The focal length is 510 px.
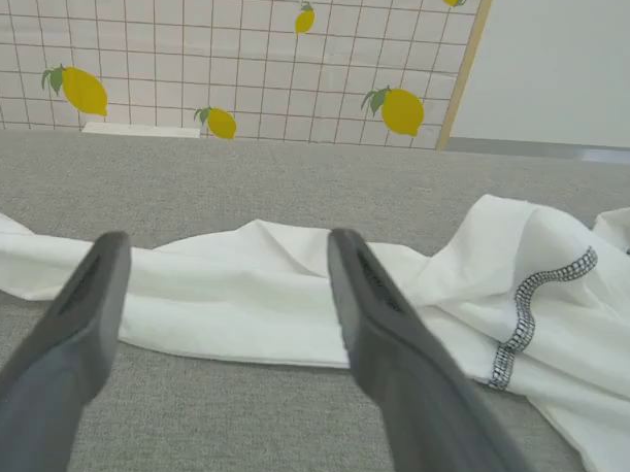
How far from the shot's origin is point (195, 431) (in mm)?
204

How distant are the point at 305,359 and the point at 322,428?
0.105ft

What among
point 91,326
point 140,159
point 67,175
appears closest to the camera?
point 91,326

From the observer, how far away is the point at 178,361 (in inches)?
8.98

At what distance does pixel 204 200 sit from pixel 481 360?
0.623ft

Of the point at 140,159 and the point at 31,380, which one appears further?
the point at 140,159

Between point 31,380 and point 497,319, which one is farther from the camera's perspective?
point 497,319

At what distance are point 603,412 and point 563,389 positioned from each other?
0.017 m

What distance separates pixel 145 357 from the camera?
22.6 centimetres

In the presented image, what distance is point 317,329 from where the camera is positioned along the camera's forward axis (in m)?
0.250

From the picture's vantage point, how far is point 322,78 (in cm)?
91.3

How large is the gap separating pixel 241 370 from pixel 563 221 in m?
0.165

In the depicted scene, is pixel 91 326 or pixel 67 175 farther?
pixel 67 175

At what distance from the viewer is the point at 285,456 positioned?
20.5cm

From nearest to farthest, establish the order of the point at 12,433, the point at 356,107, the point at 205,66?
the point at 12,433
the point at 205,66
the point at 356,107

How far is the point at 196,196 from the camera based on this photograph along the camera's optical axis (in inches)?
13.52

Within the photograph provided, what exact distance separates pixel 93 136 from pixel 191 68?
50.9cm

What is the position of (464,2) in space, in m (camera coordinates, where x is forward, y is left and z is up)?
(0.876, -0.241, 0.385)

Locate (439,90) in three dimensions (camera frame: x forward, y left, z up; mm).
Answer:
(960, -218, 264)

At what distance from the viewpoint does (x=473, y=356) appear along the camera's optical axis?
0.836 ft

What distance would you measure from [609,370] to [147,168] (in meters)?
0.299

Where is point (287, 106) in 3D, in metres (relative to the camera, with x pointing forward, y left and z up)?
(0.935, 0.052, 0.240)

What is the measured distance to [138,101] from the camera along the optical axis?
884 millimetres
